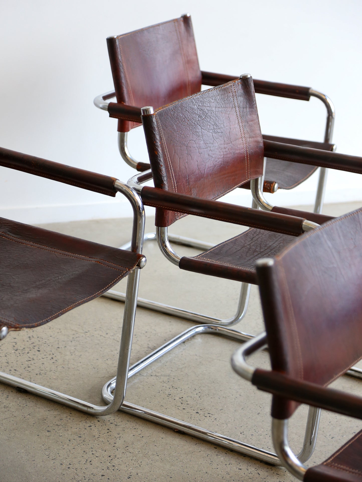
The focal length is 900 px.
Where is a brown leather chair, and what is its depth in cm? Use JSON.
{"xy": [174, 79], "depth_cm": 301.1}
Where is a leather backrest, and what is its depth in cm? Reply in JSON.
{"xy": [204, 143], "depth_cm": 239.2}
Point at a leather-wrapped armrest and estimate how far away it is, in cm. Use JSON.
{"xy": [222, 210], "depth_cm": 212.9}
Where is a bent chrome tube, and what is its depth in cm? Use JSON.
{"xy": [327, 139], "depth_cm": 303.2}
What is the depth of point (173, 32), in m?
3.015
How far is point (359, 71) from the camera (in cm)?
391.1
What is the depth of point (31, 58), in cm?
335.0
